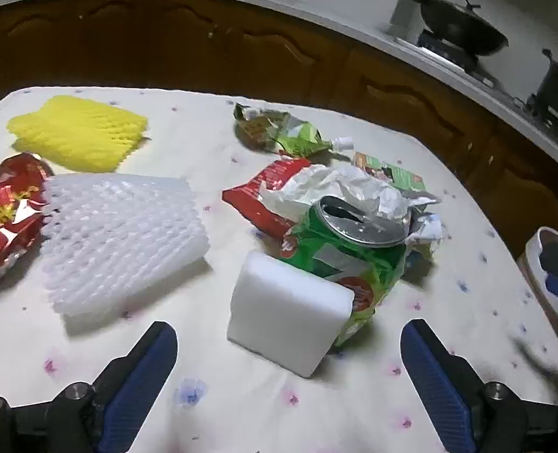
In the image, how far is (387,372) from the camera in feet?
0.65

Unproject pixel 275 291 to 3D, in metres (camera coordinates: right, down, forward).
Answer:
(-0.002, 0.032, 0.159)

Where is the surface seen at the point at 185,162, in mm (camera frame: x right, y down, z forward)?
(-91, -62, 308)

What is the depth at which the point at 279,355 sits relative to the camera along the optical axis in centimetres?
18.1

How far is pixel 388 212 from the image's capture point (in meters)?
0.21

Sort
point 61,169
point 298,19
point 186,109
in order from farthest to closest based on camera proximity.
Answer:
1. point 298,19
2. point 186,109
3. point 61,169

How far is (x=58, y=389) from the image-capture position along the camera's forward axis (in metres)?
0.13

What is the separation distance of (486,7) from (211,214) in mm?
1389

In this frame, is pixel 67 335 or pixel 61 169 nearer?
pixel 67 335

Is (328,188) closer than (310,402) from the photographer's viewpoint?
No

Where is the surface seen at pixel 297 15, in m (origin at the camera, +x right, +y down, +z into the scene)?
(0.051, -0.632, 0.848)

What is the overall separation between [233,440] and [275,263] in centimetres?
9.8

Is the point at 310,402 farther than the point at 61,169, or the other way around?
the point at 61,169

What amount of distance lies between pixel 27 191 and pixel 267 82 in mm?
949

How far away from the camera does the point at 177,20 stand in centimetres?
106.3

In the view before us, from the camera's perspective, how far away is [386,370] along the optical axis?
201 millimetres

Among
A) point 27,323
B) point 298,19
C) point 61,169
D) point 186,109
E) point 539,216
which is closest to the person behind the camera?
point 27,323

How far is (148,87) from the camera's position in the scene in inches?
50.18

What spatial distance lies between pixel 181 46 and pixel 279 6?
0.44m

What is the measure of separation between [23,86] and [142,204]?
115.6cm

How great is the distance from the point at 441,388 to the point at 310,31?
1.01 metres

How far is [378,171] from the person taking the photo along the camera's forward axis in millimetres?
335

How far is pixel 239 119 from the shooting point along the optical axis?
1.108 ft
